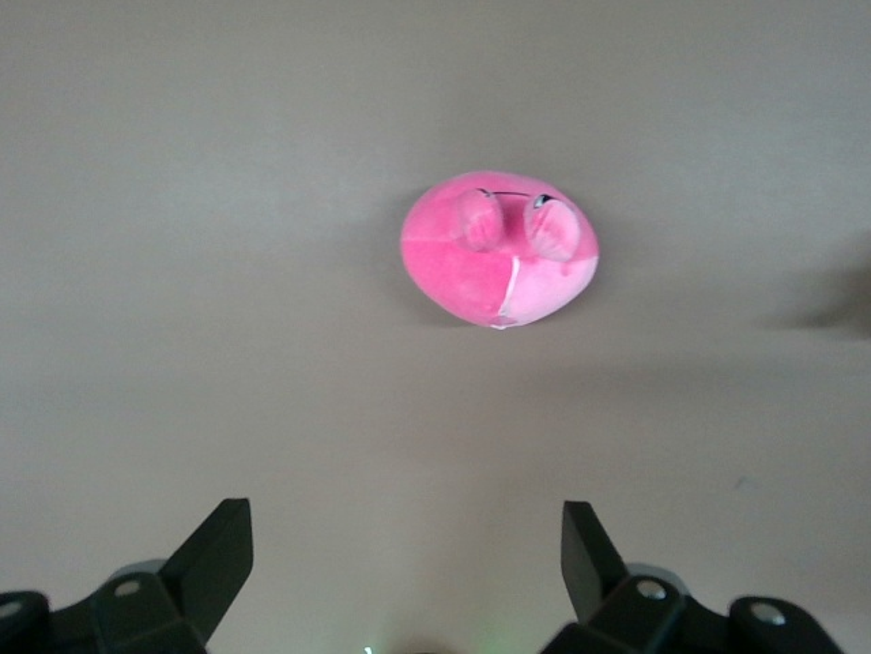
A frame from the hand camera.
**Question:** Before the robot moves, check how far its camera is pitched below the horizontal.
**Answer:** approx. 80 degrees

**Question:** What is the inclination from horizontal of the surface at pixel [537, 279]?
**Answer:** approx. 27 degrees

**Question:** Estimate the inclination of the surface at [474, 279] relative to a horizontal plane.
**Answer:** approx. 26 degrees

